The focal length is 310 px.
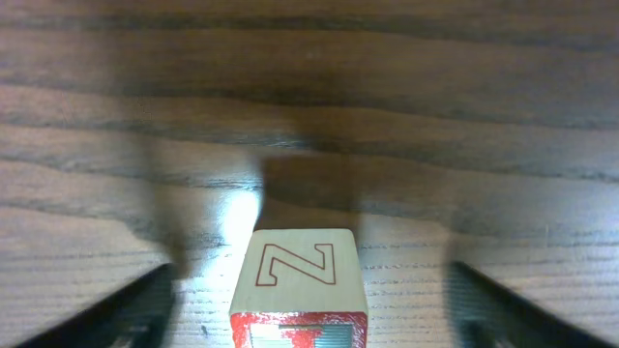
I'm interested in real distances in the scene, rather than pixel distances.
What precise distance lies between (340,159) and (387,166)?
1.3 cm

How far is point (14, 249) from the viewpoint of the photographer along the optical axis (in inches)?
3.83

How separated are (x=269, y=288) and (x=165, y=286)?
0.031 m

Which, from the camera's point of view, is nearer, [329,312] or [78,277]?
[329,312]

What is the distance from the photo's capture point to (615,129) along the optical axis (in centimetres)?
7.9

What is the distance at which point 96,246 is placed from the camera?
0.096 meters

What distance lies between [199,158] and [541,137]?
0.090 metres

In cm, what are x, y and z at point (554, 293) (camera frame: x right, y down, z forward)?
(8.1, 4.0, 10.2)

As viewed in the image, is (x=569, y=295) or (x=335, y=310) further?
(x=569, y=295)

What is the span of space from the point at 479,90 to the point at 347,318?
6.2 centimetres

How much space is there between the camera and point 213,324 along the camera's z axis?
110 millimetres

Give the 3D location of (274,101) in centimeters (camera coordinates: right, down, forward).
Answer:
(-0.8, -1.8, 7.8)

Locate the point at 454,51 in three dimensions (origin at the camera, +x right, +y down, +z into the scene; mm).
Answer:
(34, -28, 72)

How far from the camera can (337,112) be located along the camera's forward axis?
79mm

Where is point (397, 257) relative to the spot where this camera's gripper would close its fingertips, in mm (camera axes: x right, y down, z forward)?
(28, -9, 2)

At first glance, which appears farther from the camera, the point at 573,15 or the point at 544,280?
the point at 544,280

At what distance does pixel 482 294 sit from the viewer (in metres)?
0.071

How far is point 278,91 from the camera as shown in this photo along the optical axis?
0.251ft

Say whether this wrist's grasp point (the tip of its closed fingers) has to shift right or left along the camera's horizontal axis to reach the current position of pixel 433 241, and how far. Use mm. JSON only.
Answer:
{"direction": "right", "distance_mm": 38}

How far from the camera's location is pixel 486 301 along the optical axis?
69 millimetres

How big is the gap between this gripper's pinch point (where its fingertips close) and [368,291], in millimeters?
22

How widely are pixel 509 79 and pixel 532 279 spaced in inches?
2.61

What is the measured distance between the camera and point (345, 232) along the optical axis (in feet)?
0.295

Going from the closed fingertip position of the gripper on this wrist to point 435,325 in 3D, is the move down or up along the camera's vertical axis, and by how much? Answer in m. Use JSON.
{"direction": "down", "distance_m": 0.018}
